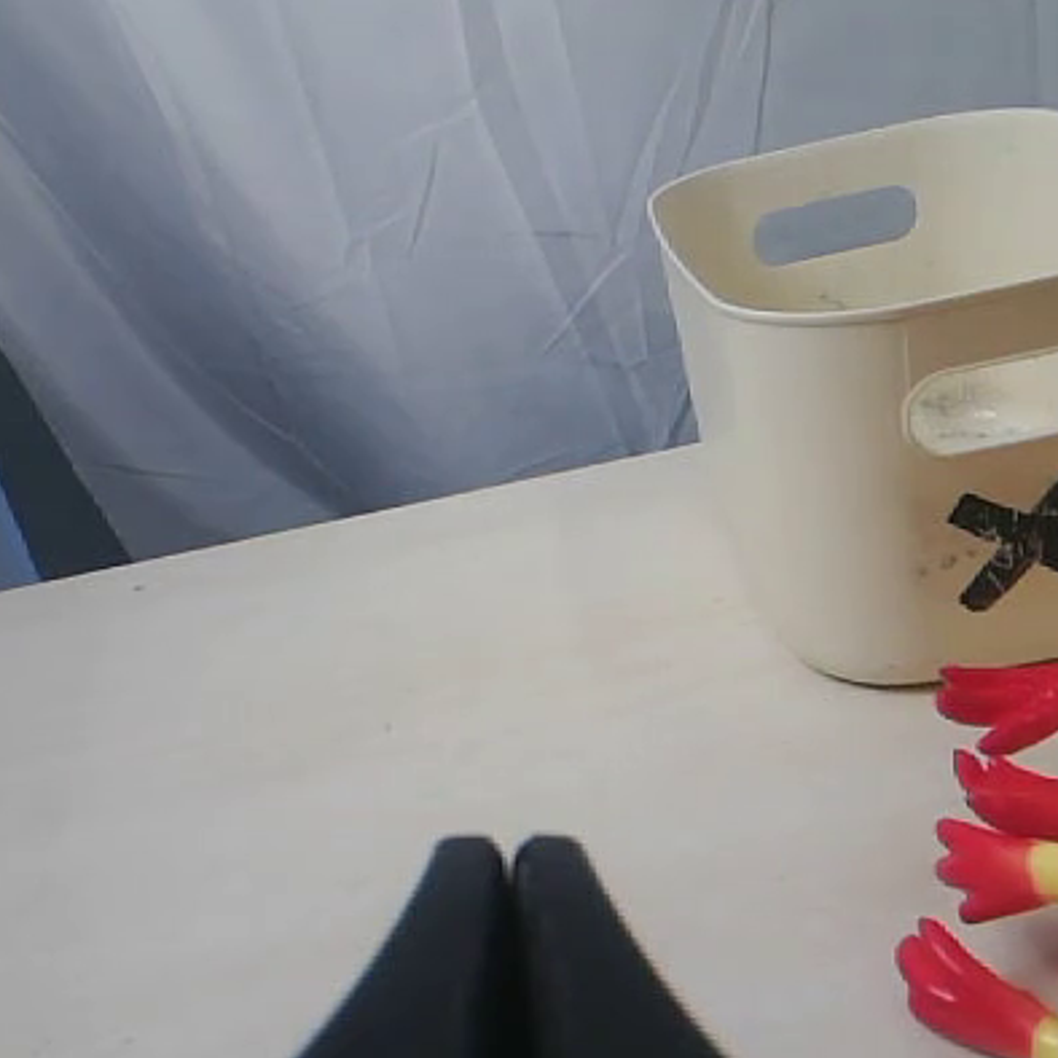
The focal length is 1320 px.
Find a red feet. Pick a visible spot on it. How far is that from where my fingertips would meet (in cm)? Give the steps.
Where the fingertips would meet: at (517, 928), depth ≈ 12.0 cm
Red feet: at (959, 997), depth ≈ 32.2 cm
Forward = object depth - fingertip depth = 32.2 - 12.0 = 20.2 cm
Right of the fingertips ≈ 11.0 cm
Down from the fingertips ≈ 7.0 cm
Straight-line distance = √(forward² + right² + down²) = √(20.2² + 11.0² + 7.0²) = 24.0 cm
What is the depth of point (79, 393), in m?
0.932
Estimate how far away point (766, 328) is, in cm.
41.0
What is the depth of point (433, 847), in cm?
44.8
